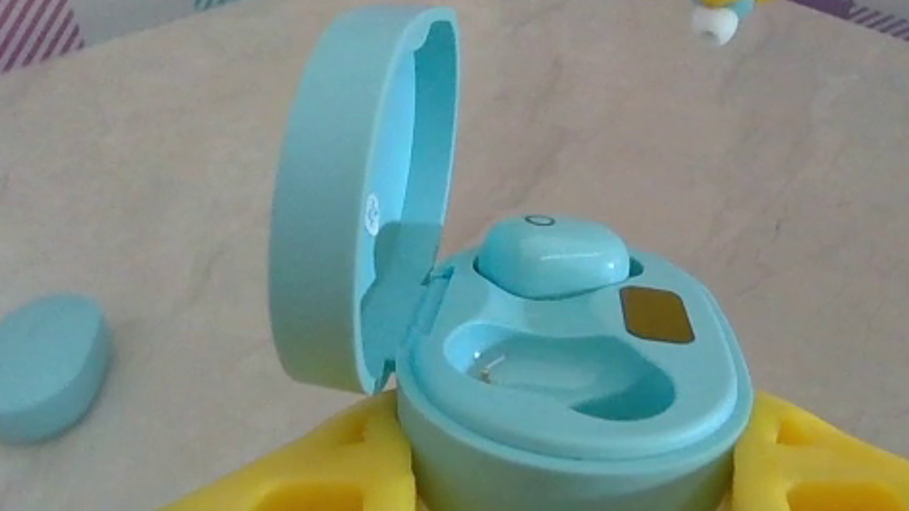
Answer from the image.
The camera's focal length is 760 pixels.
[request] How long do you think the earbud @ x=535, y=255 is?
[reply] 2.0 cm
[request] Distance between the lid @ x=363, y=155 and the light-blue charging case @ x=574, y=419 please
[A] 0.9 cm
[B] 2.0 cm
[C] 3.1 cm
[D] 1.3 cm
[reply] C
